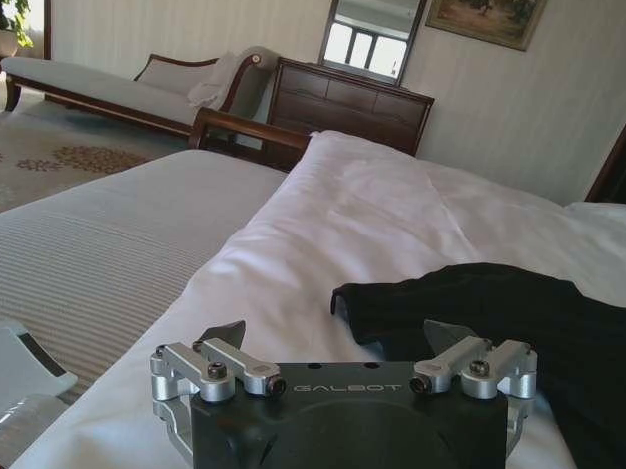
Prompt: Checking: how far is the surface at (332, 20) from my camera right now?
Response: 3.10 m

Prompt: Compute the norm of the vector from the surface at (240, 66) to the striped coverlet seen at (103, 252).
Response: 2.29 m

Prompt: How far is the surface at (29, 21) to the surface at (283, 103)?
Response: 2.97 m

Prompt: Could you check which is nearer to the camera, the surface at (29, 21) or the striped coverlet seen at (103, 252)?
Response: the striped coverlet seen at (103, 252)

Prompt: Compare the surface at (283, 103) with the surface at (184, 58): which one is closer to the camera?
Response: the surface at (283, 103)

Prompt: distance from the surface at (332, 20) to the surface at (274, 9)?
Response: 0.49 m

